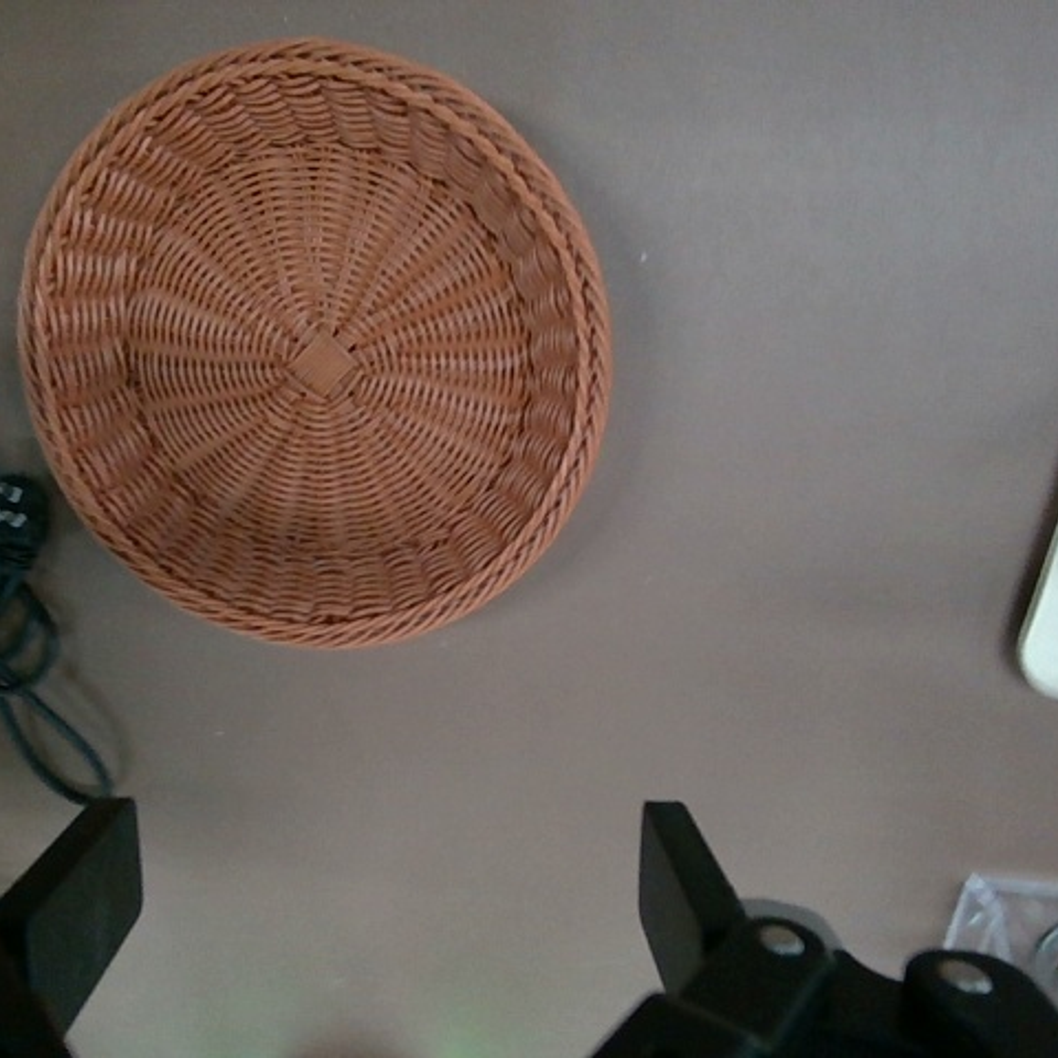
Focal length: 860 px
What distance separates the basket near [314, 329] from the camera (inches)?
18 inches

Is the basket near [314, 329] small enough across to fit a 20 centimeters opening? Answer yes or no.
no

